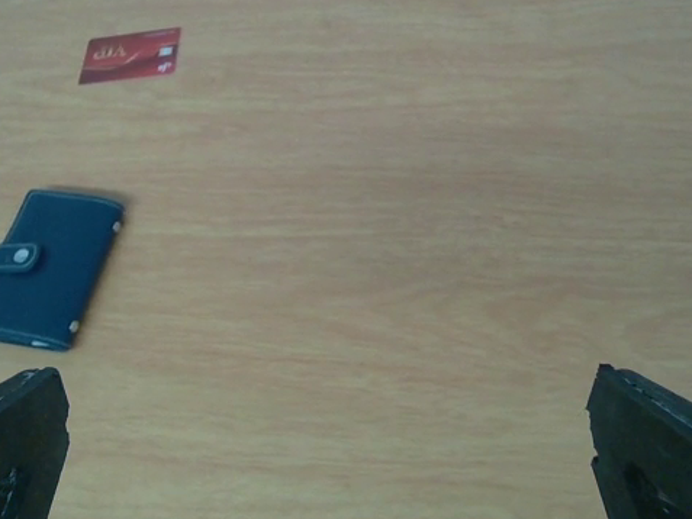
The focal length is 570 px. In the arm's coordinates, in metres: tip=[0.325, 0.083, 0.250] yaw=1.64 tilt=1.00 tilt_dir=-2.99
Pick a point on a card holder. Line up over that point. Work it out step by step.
Card holder: at (41, 276)
Going straight down, the gripper lands at: (387, 498)
Error right in the image ~ -0.219 m
Error up in the image ~ 0.130 m
Image right, in the arm's axes = (cos(yaw), sin(yaw)) = (cos(1.64), sin(1.64)) = (-0.069, 0.998)
Image up, in the arm's axes = (-sin(yaw), cos(yaw)) = (-0.998, -0.069)
Move = error right * image right + error up * image up = -0.219 * (-0.069, 0.998) + 0.130 * (-0.998, -0.069) = (-0.115, -0.228) m
New position = tip + move = (0.325, 0.083) + (-0.115, -0.228) = (0.210, -0.145) m
Length of the move = sqrt((-0.115)**2 + (-0.228)**2) = 0.255 m
Lined up before the move (within 0.02 m)? 0.255 >= 0.02, so no
